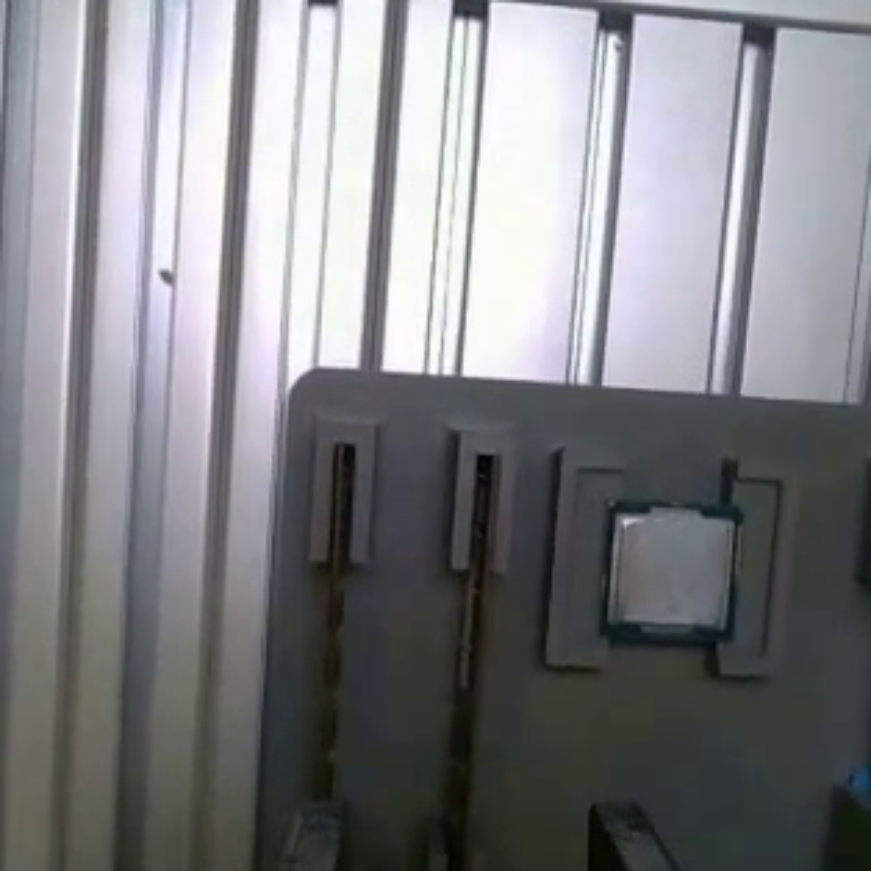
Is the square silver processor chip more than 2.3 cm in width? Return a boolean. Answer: True
